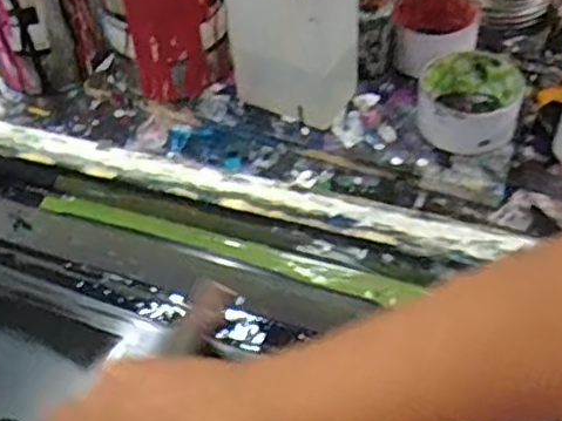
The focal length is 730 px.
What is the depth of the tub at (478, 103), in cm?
61.7
